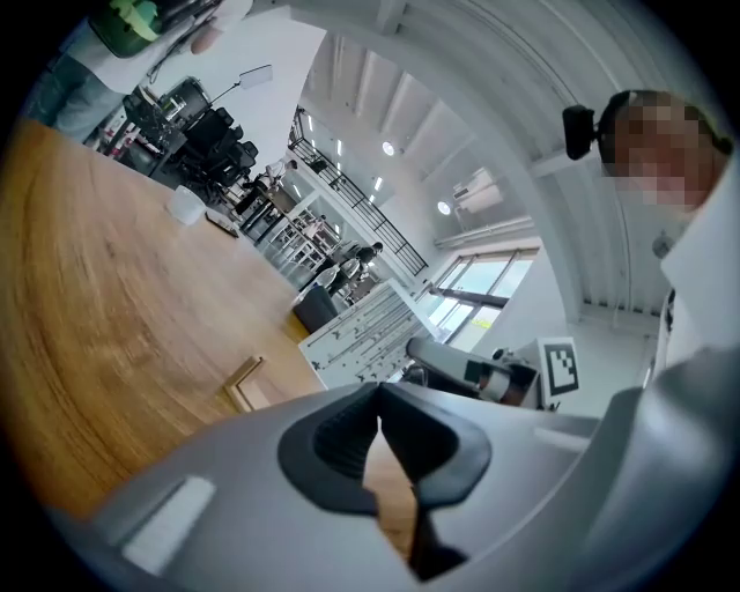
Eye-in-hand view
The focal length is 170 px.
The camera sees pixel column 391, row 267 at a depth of 6.00 metres.
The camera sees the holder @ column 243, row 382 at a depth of 0.18 metres.
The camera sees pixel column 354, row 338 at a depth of 0.20 metres.
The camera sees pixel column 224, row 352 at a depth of 0.21 metres.
